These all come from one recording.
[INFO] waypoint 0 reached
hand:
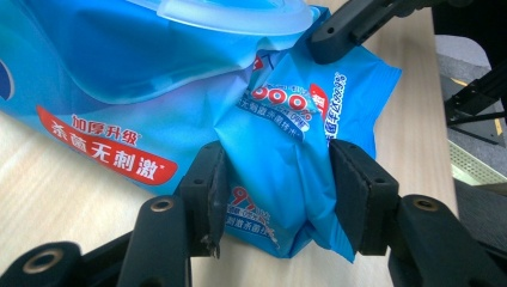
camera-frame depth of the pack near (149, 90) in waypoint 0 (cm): 9.2
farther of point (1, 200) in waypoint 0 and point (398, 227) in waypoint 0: point (1, 200) in waypoint 0
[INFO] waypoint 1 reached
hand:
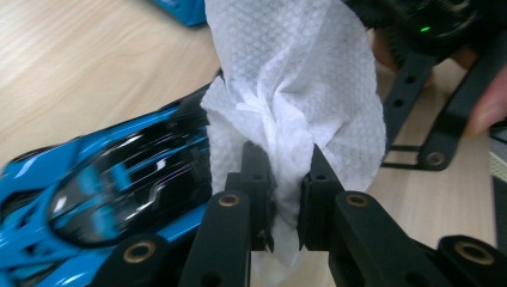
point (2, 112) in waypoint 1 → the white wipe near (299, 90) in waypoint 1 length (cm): 16.0
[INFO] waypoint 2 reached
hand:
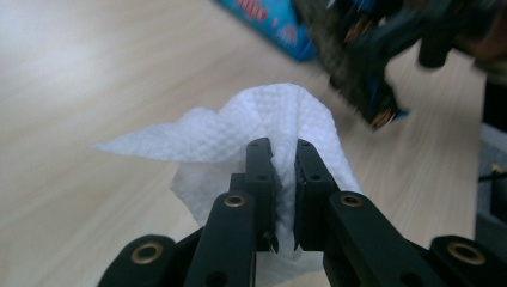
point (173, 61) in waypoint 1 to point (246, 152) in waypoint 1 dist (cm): 11.5
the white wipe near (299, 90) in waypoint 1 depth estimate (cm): 10.5
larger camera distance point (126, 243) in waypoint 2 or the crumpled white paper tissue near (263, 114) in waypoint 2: point (126, 243) in waypoint 2
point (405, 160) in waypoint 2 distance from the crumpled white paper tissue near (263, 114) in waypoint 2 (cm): 19.3
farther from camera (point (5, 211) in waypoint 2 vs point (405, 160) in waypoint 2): point (405, 160) in waypoint 2
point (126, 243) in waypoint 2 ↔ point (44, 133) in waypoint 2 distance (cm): 11.2
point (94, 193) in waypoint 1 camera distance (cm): 10.3
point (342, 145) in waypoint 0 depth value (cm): 9.1
